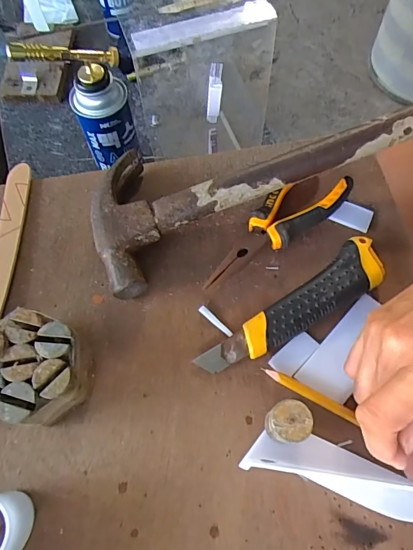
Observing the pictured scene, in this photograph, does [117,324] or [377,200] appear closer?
[117,324]

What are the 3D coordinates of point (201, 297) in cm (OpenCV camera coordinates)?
(-0.4, 1.8, 33.0)

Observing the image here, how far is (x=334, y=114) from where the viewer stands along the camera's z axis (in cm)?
139.1

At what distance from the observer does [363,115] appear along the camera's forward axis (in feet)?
4.532

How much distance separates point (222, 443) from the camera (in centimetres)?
28.7

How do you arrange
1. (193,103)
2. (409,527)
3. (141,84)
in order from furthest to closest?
(193,103) → (141,84) → (409,527)

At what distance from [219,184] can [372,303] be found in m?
0.157

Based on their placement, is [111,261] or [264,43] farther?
[264,43]

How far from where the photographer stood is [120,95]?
1.510 feet

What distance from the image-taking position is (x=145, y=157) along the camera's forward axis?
61.8 centimetres

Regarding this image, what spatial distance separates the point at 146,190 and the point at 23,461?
240mm

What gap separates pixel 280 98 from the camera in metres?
1.406

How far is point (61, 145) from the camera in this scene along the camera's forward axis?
2.082 feet

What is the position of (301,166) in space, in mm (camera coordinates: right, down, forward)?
(78, -90, 331)

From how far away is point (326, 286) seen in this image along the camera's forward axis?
31.0 centimetres

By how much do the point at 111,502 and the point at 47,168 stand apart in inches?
19.79

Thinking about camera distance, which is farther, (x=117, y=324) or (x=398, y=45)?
(x=398, y=45)

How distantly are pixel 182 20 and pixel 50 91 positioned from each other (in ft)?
1.108

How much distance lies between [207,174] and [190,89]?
14.5 centimetres

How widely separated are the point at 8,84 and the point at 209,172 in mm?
484

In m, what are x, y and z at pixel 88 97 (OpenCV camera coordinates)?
(-0.133, -0.200, 0.449)

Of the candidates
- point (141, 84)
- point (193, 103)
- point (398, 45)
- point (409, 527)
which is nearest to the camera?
point (409, 527)

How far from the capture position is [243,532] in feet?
0.869
